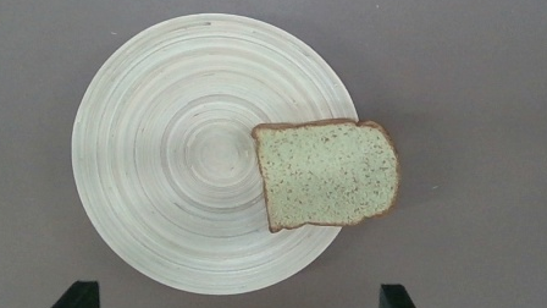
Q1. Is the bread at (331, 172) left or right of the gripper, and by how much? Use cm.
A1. 7.1 centimeters to the right or so.

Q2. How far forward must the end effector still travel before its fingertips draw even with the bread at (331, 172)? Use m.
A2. The bread at (331, 172): 0.313 meters.

